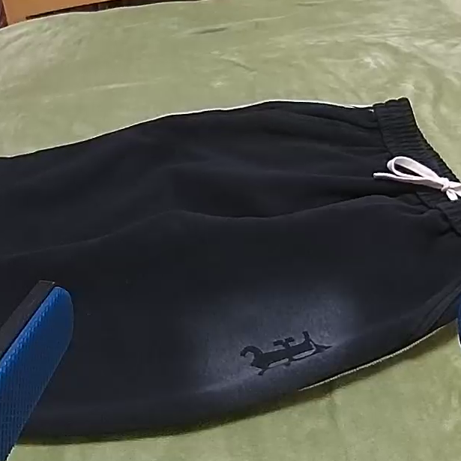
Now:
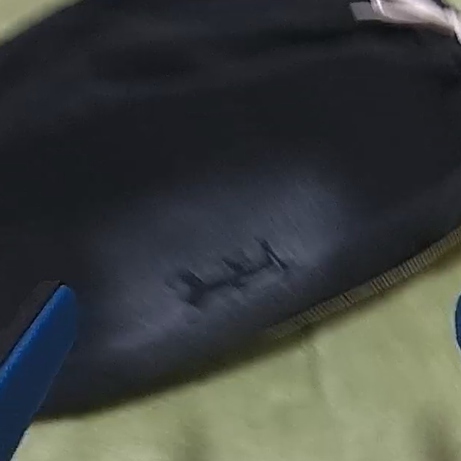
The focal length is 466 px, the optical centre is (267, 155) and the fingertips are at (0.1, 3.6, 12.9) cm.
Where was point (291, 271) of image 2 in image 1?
[323, 351]
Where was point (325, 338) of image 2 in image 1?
[339, 392]
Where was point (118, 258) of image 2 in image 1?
[204, 335]
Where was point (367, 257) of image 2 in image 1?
[372, 346]
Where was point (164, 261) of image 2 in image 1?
[237, 339]
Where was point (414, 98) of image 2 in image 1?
[409, 242]
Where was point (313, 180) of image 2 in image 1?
[337, 294]
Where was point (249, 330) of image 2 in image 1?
[295, 384]
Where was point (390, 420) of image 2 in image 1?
[377, 442]
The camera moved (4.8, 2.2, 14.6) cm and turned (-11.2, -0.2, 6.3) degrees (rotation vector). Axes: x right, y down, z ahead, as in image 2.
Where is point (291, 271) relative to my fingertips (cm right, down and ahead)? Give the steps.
In image 1: (323, 351)
Lens distortion: too large to triangulate
Estimated depth ≈ 23.1 cm
Right of the camera ≈ 1.2 cm
Down from the camera ≈ 5.9 cm
Offset = (right, down, depth) - fingertips = (1.2, 5.9, 23.1) - (0.1, 3.6, 12.9) = (1.1, 2.3, 10.2) cm
Would closing now pinch that exact spot? no
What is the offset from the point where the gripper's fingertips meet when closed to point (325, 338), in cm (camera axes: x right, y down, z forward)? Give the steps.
In image 1: (339, 392)
Lens distortion: too large to triangulate
Estimated depth ≈ 22.1 cm
Right of the camera ≈ 2.9 cm
Down from the camera ≈ 9.2 cm
Offset = (right, down, depth) - fingertips = (2.9, 9.2, 22.1) - (0.1, 3.6, 12.9) = (2.8, 5.6, 9.2) cm
Would closing now pinch that exact spot? no
